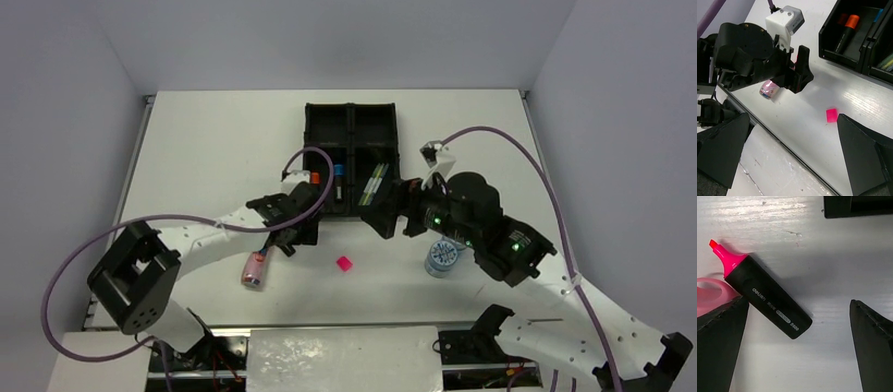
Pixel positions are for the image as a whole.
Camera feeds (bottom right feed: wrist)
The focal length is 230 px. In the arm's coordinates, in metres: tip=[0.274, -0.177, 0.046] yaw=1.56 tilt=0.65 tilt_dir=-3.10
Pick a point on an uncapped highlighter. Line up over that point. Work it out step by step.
Uncapped highlighter: at (768, 299)
Spot straight below the gripper: (801, 288)
Error right in the picture ≈ -0.024 m
Error up in the picture ≈ -0.005 m
Picture right, in the arm's axes = (cos(yaw), sin(yaw)) = (cos(1.56), sin(1.56)) = (0.011, 1.000)
Picture up, in the arm's axes = (-sin(yaw), cos(yaw)) = (-1.000, 0.011)
Move = error right · picture right + error up · picture up = -0.024 · (0.011, 1.000) + (-0.005) · (-1.000, 0.011) = (0.005, -0.024) m
Goal = tip + move = (0.274, -0.177) + (0.005, -0.024) = (0.279, -0.201) m
Length of the move = √(0.005² + (-0.024)²) = 0.025 m
Lined up before moving (within 0.02 m)? 0.025 ≥ 0.02, so no
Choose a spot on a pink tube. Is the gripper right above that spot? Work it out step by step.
Pink tube: at (700, 302)
Spot straight below the gripper: (801, 288)
Error right in the picture ≈ -0.066 m
Error up in the picture ≈ -0.002 m
Picture right, in the arm's axes = (cos(yaw), sin(yaw)) = (cos(1.56), sin(1.56)) = (0.011, 1.000)
Picture up, in the arm's axes = (-sin(yaw), cos(yaw)) = (-1.000, 0.011)
Move = error right · picture right + error up · picture up = -0.066 · (0.011, 1.000) + (-0.002) · (-1.000, 0.011) = (0.001, -0.066) m
Goal = tip + move = (0.274, -0.177) + (0.001, -0.066) = (0.275, -0.243) m
Length of the move = √(0.001² + (-0.066)²) = 0.066 m
Lined up (within 0.02 m)? 0.066 ≥ 0.02, so no
